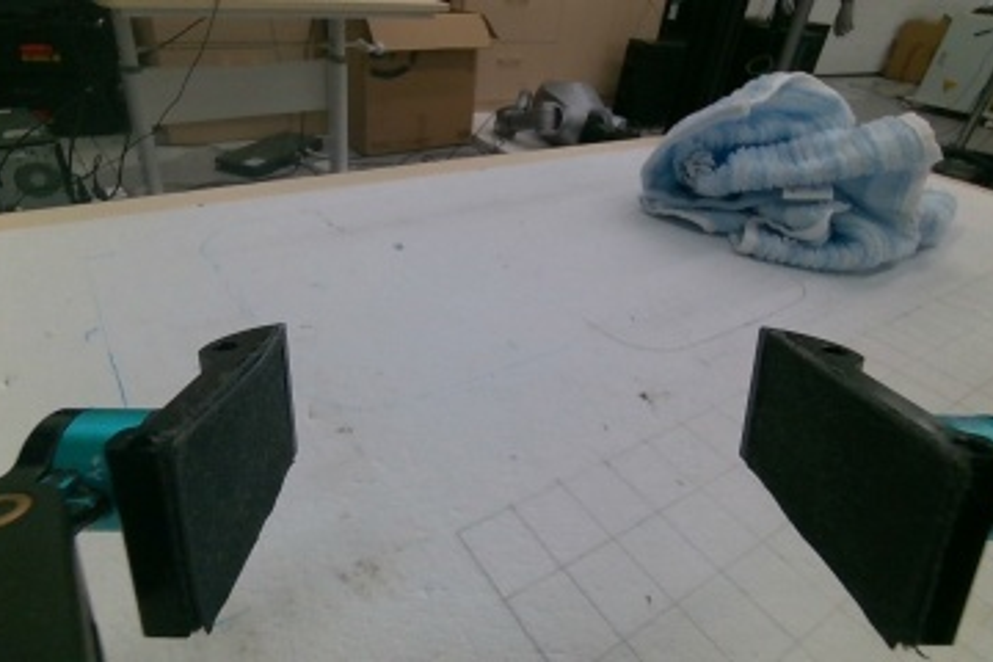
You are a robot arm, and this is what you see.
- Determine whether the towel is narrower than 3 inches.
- No.
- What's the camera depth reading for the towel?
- 13.3 inches.
